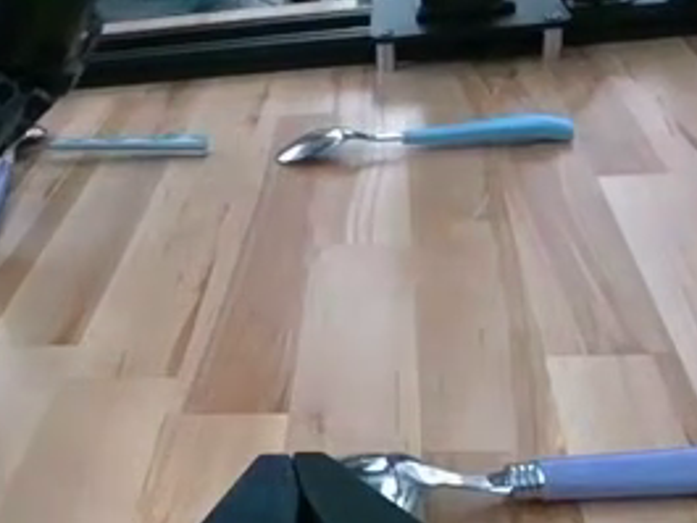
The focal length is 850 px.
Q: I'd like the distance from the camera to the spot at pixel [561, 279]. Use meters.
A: 0.355 meters
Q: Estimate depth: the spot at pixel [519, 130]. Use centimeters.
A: 47.1 centimeters
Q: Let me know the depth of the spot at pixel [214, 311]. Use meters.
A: 0.351 meters
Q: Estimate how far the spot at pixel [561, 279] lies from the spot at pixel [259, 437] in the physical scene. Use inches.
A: 5.7 inches
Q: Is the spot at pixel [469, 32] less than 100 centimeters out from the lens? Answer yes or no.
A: Yes
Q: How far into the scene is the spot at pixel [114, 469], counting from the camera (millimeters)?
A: 270 millimeters
